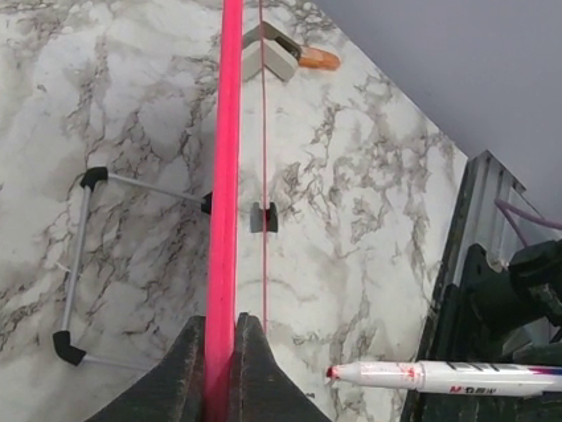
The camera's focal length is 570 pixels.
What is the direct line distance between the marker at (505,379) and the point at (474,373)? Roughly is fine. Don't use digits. one centimetre
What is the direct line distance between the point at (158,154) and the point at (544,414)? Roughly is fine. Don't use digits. thirty-eight centimetres
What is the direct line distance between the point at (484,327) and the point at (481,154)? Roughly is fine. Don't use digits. thirty-three centimetres
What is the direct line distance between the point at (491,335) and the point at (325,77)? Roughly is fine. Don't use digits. thirty-six centimetres
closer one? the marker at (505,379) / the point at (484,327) the marker at (505,379)
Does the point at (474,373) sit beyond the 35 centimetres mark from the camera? no
